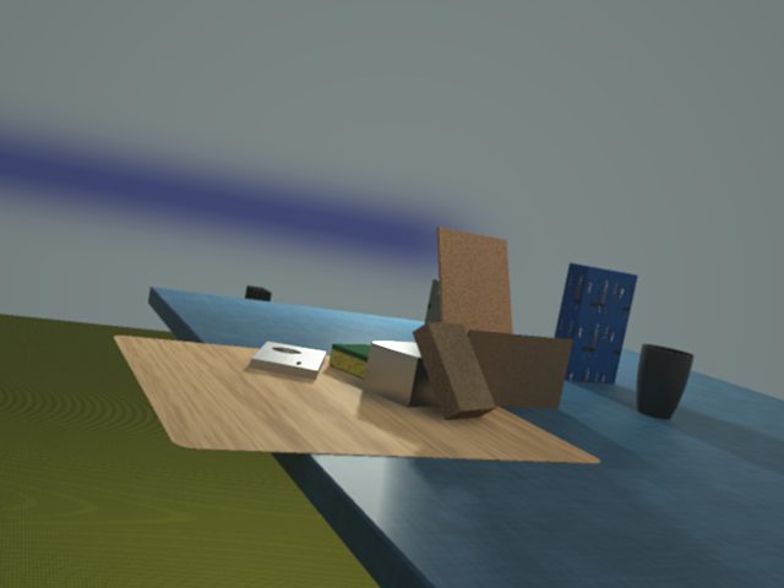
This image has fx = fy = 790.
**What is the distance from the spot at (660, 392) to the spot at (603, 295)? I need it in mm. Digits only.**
213

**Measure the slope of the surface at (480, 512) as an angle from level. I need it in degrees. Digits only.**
0

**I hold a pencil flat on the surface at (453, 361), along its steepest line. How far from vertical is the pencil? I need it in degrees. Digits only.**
40

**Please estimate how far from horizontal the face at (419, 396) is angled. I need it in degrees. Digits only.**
90

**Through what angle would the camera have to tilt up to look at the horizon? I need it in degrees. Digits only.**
5

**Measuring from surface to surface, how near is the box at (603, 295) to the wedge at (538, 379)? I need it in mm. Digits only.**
194

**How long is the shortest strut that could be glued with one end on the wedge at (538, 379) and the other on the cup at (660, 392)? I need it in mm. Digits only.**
125

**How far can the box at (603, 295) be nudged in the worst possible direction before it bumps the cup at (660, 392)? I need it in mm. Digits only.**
130

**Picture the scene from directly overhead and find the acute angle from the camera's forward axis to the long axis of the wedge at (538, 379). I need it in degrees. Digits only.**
55

